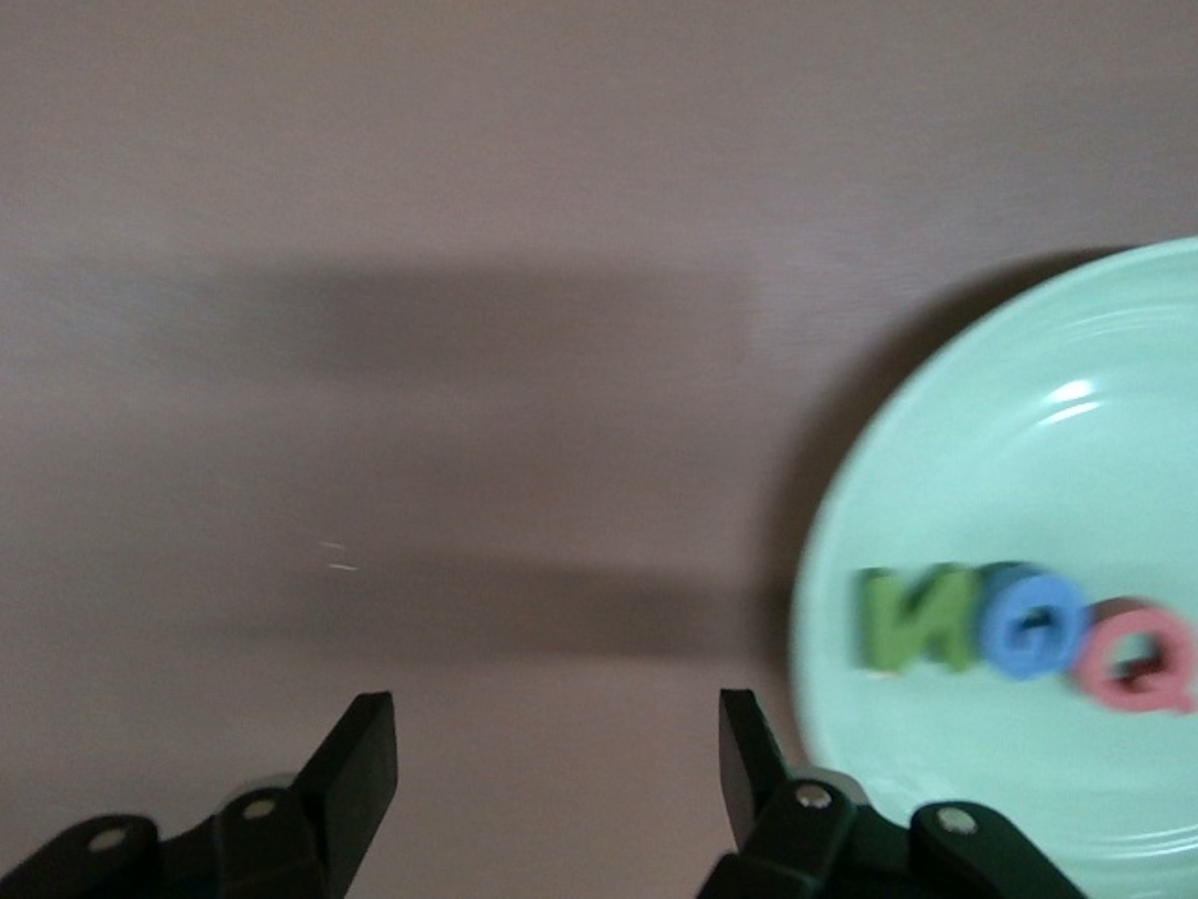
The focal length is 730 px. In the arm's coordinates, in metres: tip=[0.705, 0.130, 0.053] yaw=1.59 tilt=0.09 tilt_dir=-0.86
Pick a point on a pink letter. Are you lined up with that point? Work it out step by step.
Pink letter: at (1154, 682)
Spot straight below the gripper: (578, 620)
Offset right in the picture: about 0.164 m
Offset up in the picture: about -0.014 m
Picture right, in the arm's axes = (cos(yaw), sin(yaw)) = (cos(1.59), sin(1.59)) = (-0.019, 1.000)
Picture up, in the arm's axes = (-sin(yaw), cos(yaw)) = (-1.000, -0.019)
Move = offset right * picture right + offset up * picture up = 0.164 * (-0.019, 1.000) + (-0.014) * (-1.000, -0.019) = (0.011, 0.164) m
New position = tip + move = (0.705, 0.130) + (0.011, 0.164) = (0.716, 0.294) m
Length of the move = sqrt(0.011^2 + 0.164^2) = 0.164 m
Lined up (within 0.02 m)? 0.164 >= 0.02, so no
